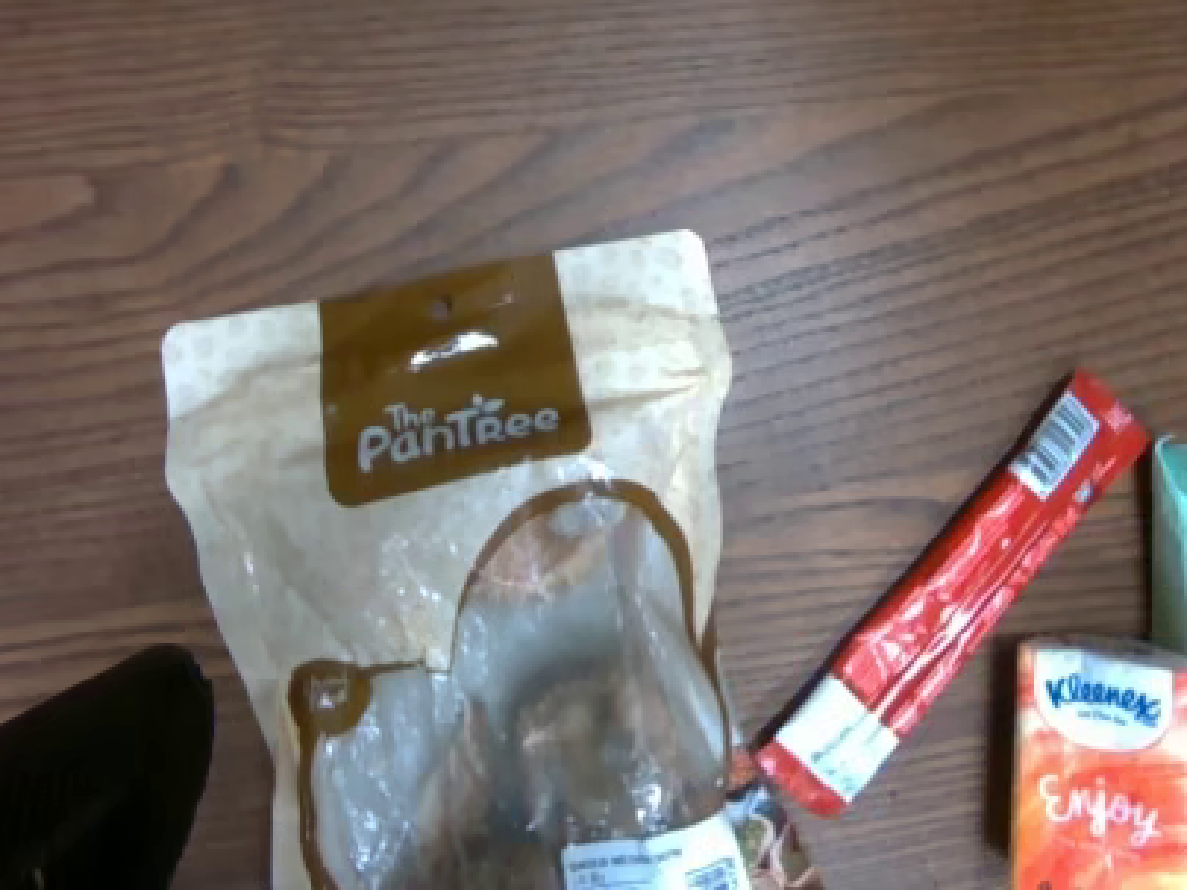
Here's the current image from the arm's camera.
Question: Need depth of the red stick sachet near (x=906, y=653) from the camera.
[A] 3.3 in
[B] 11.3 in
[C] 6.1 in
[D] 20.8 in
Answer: [B]

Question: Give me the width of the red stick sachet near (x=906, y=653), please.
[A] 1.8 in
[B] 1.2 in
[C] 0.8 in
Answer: [B]

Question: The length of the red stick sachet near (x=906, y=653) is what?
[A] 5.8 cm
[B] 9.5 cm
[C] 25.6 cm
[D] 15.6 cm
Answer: [D]

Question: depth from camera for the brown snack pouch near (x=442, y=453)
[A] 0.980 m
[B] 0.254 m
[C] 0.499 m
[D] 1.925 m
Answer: [B]

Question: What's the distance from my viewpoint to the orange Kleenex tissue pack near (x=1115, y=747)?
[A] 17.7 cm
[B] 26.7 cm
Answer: [B]

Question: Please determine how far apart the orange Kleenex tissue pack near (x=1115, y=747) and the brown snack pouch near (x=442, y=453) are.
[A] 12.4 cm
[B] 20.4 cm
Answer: [B]

